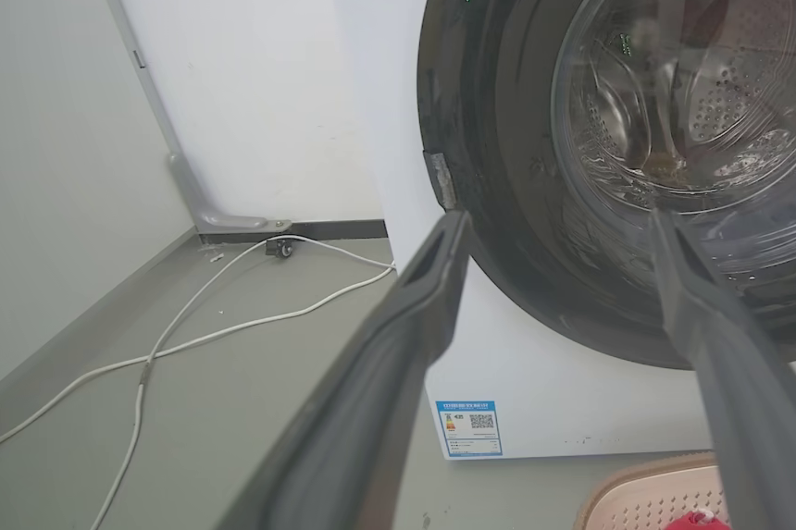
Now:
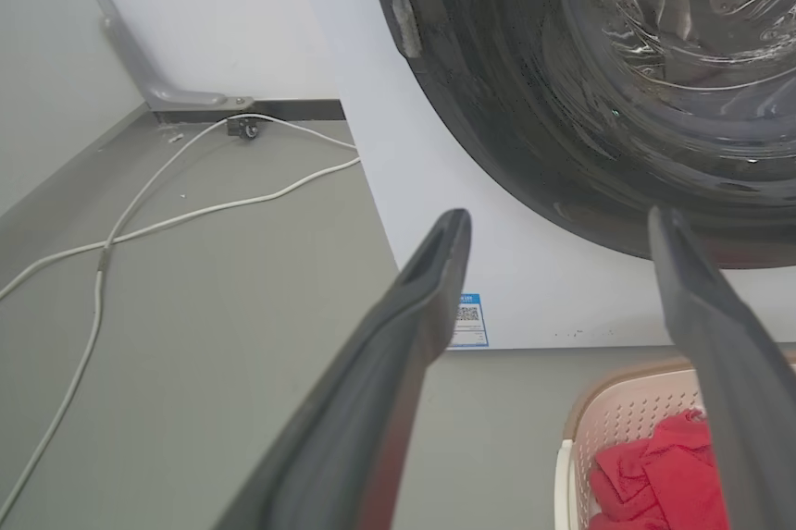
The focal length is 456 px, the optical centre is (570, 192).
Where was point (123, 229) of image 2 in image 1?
[165, 344]
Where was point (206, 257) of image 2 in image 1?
[240, 371]
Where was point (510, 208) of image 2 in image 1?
[522, 321]
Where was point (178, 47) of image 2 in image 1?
[230, 178]
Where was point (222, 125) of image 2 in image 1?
[262, 245]
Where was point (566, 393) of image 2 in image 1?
[577, 502]
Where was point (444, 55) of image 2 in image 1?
[473, 207]
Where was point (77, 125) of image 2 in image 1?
[133, 248]
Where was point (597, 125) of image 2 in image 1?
[591, 252]
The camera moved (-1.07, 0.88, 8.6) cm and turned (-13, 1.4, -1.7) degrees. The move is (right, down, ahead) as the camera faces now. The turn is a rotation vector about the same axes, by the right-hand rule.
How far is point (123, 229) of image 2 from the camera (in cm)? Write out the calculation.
In image 1: (165, 344)
Lens distortion: too large to triangulate
Depth by eye ~ 76.9 cm
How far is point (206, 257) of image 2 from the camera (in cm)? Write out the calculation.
In image 1: (240, 371)
Lens distortion: too large to triangulate
Depth by eye ~ 72.4 cm
